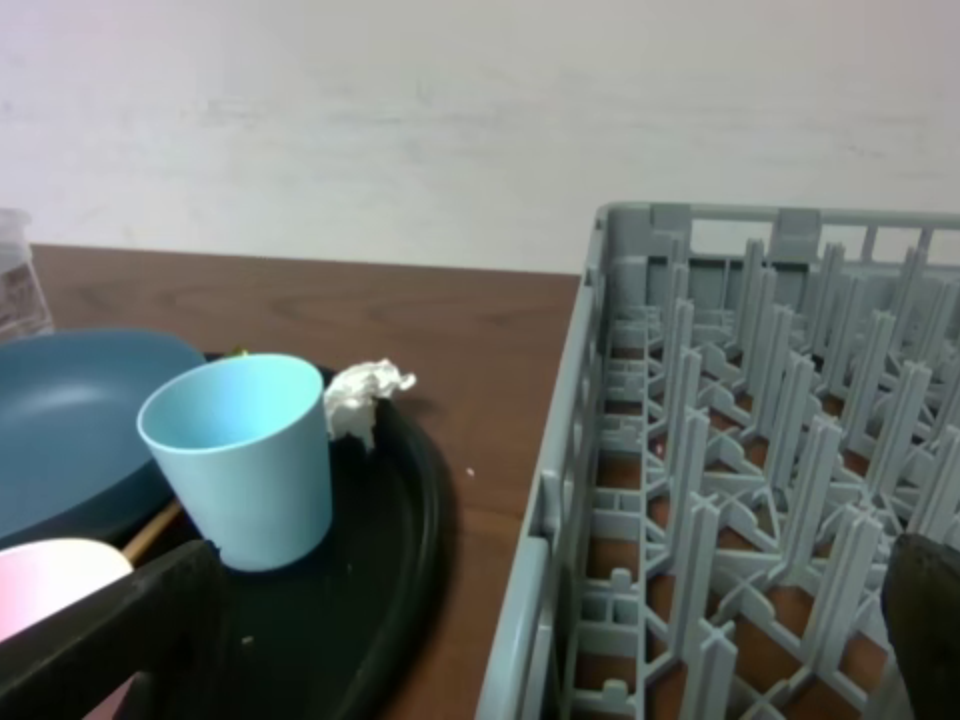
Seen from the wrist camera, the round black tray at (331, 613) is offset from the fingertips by 10.2 cm left.
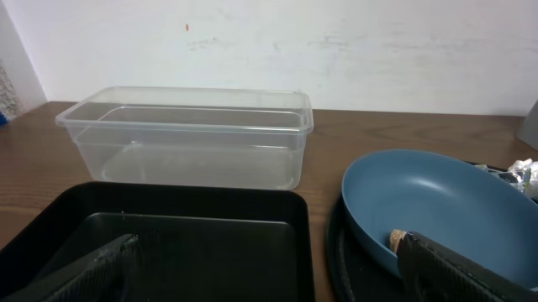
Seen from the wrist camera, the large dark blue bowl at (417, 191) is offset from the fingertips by 19.1 cm right.
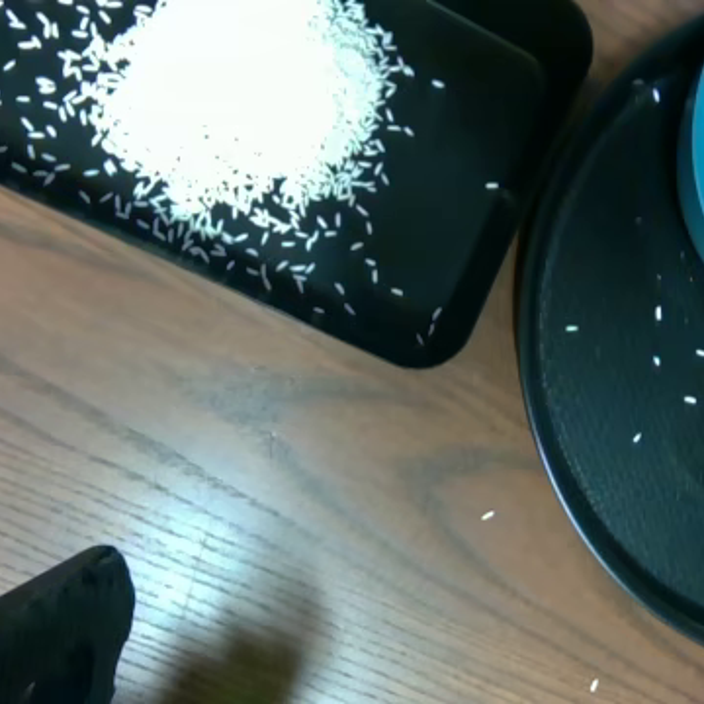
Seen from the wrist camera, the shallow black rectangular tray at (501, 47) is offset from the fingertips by 3.5 cm right.
